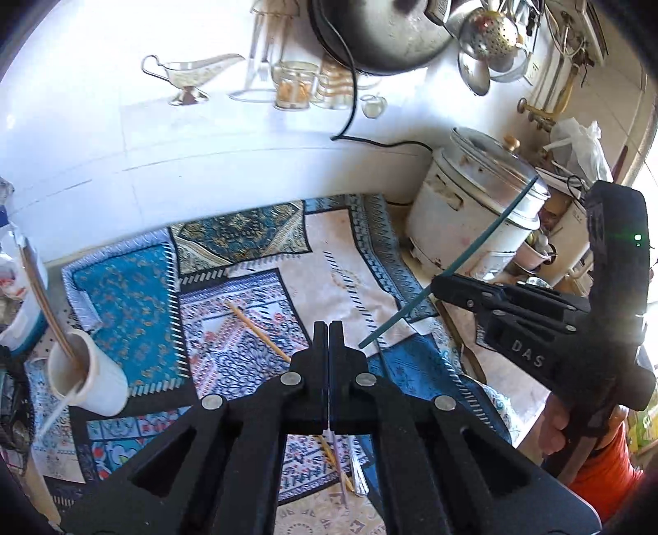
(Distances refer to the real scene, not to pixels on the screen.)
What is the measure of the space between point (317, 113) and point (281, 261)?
247 millimetres

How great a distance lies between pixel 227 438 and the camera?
0.06m

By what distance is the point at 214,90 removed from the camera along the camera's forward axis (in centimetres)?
24.1

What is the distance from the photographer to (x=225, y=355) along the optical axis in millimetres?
302

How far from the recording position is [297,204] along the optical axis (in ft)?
1.44

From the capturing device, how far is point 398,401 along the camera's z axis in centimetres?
6.6

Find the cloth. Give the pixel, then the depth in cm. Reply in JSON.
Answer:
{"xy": [136, 296], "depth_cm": 31.3}

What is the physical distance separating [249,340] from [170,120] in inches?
12.52

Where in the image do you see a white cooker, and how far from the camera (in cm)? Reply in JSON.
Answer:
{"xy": [472, 217], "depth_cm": 36.2}

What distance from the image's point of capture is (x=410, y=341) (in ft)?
1.21

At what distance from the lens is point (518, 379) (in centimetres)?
33.6

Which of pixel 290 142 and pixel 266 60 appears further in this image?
pixel 290 142

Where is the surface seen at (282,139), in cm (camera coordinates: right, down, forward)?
(-7.1, -18.9, 34.2)

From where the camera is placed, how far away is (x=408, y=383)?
0.33 m

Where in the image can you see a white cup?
(96,380)

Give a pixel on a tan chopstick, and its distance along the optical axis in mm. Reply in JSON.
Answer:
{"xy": [255, 329], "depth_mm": 335}

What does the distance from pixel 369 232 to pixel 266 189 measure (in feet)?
0.69

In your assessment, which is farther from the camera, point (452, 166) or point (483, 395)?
point (452, 166)

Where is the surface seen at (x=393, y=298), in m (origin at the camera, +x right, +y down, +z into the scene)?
(0.108, 0.055, 0.417)

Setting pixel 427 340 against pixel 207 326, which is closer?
pixel 207 326

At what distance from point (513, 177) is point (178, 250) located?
1.840 feet
